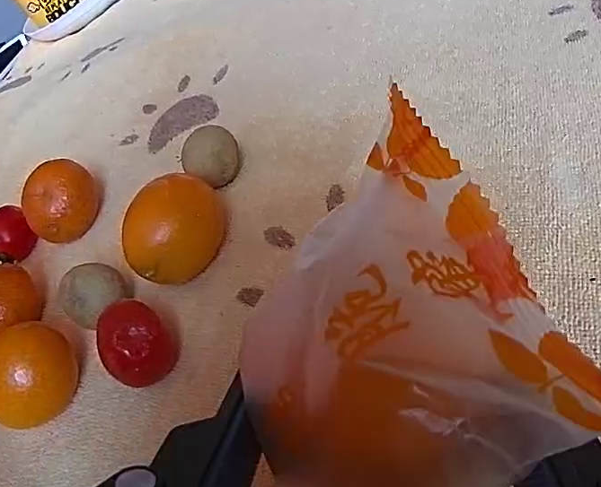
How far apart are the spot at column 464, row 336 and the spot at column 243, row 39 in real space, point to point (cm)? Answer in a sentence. Going straight from the spot at column 464, row 336 to the spot at column 243, row 39 covers 28.3 centimeters.
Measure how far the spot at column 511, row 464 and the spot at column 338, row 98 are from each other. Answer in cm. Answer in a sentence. The vector from the spot at column 511, row 464 to the spot at column 338, row 98 has a length of 19.5 centimeters.
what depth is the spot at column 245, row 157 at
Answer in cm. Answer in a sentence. The depth of the spot at column 245, row 157 is 24.4 centimeters.
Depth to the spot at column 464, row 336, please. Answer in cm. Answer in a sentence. The spot at column 464, row 336 lies at roughly 7.5 centimeters from the camera.
